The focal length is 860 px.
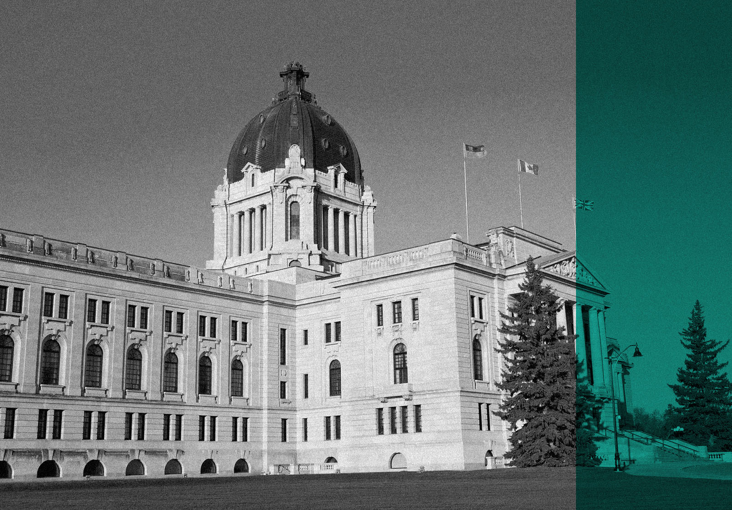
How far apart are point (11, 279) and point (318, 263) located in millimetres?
31568

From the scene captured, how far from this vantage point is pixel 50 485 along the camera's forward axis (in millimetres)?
39750

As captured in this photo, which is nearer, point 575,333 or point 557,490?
point 557,490

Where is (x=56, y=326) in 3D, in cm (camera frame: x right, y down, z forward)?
(-2002, 459, 5559)

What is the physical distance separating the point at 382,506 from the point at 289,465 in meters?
45.5

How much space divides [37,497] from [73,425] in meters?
27.7

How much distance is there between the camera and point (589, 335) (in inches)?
2766

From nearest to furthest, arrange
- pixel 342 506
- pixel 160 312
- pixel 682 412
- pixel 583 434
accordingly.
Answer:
1. pixel 342 506
2. pixel 583 434
3. pixel 160 312
4. pixel 682 412

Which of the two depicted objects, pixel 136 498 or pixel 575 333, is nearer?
pixel 136 498

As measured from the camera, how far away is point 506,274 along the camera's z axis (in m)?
63.6

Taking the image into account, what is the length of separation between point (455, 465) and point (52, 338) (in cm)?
2728

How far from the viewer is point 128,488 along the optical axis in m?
36.2

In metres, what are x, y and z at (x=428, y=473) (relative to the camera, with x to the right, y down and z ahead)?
(3.55, 12.42, 48.94)

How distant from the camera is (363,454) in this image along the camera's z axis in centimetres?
6100

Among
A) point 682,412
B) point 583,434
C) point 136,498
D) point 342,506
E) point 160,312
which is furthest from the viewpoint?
point 682,412

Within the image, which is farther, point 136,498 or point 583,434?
point 583,434

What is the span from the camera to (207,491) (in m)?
31.3

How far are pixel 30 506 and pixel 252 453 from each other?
44.0 meters

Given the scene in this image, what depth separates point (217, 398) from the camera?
6475 centimetres

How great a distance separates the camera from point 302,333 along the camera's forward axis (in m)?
71.1

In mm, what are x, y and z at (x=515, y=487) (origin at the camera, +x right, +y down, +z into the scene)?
(5338, 8272, 30672)

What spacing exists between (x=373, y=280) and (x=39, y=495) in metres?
35.3

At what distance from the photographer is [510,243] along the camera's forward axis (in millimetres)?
65812
